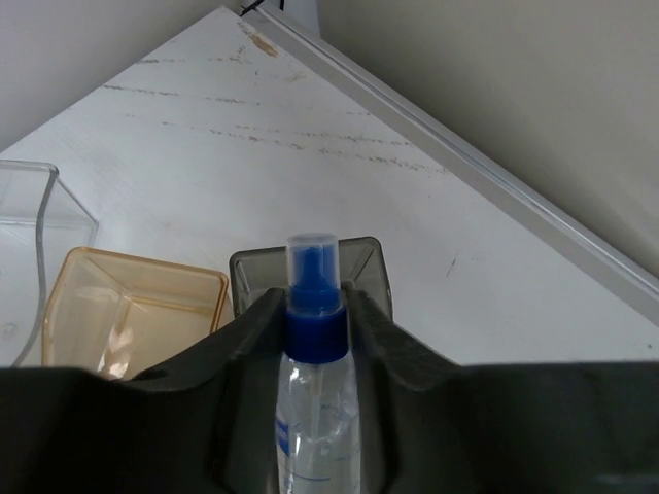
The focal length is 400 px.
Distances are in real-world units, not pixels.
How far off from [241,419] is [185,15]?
377 mm

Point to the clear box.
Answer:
[36,232]

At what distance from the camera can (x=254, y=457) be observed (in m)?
0.087

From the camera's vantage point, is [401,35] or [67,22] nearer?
[67,22]

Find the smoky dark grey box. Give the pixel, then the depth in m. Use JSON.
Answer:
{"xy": [366, 268], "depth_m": 0.214}

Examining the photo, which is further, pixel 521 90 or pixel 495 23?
pixel 521 90

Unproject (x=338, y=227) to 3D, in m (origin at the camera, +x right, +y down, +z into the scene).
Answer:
(0.004, -0.018, 0.287)

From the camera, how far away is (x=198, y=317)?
0.253 metres

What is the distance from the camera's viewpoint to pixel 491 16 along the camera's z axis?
278 mm

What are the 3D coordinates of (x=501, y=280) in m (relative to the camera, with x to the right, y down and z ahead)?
(0.121, 0.020, 0.286)

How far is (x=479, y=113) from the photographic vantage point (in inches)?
13.53

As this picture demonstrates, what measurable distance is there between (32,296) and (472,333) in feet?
0.926

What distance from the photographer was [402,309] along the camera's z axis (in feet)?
0.888

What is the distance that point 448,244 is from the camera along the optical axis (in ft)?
0.959

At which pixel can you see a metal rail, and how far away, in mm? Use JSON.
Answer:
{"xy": [494, 190], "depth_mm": 316}

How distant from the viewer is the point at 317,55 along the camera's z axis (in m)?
0.350

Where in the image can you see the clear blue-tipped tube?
[314, 340]

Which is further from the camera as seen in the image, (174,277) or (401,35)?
(401,35)

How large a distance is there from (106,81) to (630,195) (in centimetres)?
41.9

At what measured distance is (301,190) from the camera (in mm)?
295

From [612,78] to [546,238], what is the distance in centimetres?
11.3

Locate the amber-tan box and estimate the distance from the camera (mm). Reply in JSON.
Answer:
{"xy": [134, 309], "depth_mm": 252}
